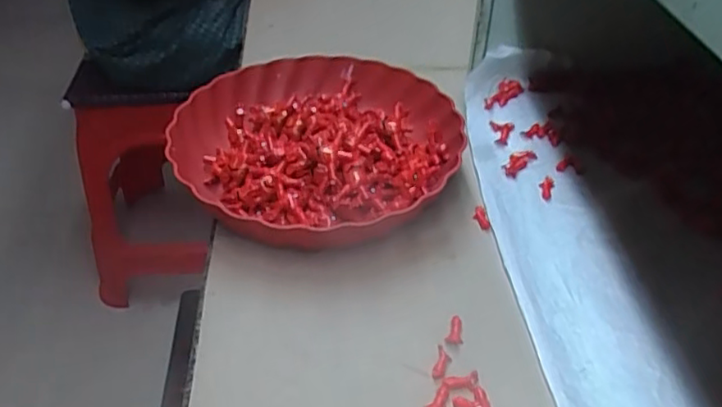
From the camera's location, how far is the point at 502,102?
59.0cm

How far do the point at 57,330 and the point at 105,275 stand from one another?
57.5cm

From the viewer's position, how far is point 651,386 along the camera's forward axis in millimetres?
373

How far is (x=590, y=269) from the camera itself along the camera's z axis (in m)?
0.442

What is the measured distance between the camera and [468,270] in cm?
45.7

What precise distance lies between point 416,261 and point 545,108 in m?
0.214

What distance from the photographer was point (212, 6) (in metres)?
0.945

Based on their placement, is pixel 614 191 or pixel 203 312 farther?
pixel 614 191

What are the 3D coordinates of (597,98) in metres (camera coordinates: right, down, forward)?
(0.227, -0.100, 0.599)

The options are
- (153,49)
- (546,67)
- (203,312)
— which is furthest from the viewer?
(153,49)

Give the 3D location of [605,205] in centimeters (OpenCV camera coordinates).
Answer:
(19.1, 0.2, 48.8)

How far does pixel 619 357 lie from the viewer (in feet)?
1.274

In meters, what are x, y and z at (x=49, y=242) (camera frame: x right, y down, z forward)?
(-0.782, 0.098, 1.569)

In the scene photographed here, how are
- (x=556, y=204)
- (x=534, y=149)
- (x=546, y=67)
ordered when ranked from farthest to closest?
(x=546, y=67) > (x=534, y=149) > (x=556, y=204)

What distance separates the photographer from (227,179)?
505 millimetres

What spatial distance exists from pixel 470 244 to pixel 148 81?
0.716m

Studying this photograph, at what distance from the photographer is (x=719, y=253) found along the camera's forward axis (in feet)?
1.475

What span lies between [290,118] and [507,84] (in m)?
0.213

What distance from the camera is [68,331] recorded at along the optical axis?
1.752 meters

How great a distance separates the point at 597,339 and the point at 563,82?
289 millimetres

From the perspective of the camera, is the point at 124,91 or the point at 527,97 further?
the point at 124,91

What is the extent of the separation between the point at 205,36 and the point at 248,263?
591 millimetres

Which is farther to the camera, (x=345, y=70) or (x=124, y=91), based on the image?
(x=124, y=91)
